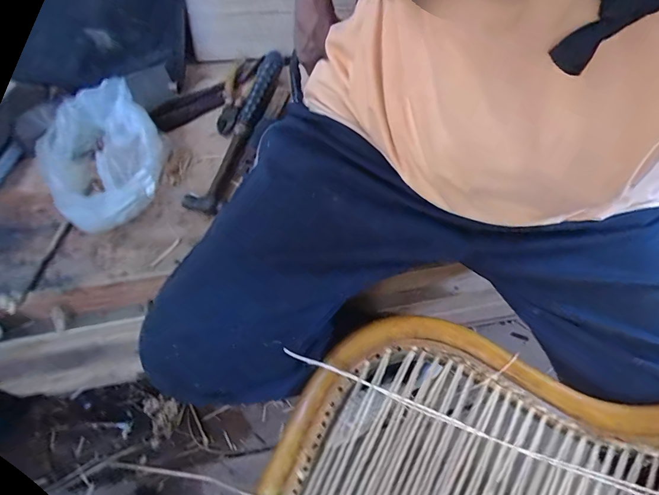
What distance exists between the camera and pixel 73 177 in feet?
1.407

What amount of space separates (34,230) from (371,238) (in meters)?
0.372

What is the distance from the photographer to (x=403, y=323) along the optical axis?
0.409 meters

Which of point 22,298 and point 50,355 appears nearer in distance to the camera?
point 22,298

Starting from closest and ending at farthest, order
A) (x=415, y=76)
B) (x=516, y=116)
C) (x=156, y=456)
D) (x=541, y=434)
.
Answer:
(x=516, y=116) < (x=415, y=76) < (x=541, y=434) < (x=156, y=456)

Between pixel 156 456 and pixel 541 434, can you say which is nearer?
pixel 541 434

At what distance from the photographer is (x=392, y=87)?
29.3 cm

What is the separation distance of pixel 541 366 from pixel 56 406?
2.822 feet

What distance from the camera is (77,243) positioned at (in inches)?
16.28

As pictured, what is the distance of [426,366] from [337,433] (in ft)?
0.384

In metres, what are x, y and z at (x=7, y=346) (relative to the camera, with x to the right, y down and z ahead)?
(-0.360, 0.110, 0.422)

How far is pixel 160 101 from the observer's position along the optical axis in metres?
0.523

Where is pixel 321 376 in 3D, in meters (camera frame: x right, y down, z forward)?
(-0.009, 0.140, 0.409)

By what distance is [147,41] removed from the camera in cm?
55.8

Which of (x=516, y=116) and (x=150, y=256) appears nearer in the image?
(x=516, y=116)

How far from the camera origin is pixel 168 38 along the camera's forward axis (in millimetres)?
568

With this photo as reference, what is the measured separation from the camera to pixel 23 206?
1.418 ft

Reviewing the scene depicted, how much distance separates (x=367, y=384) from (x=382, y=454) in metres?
0.070

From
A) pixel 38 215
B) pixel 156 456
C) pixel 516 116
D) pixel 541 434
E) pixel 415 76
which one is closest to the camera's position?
pixel 516 116

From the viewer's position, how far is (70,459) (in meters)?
0.578

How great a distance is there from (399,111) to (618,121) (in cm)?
14.3

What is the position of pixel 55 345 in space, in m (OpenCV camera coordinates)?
(-0.329, 0.118, 0.453)

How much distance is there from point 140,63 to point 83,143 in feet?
0.442
